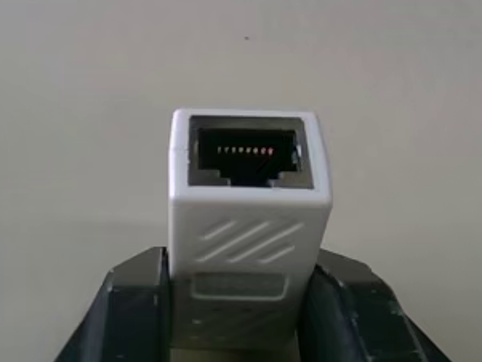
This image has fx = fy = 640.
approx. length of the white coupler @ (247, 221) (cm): 3.6
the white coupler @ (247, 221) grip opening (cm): 2.0
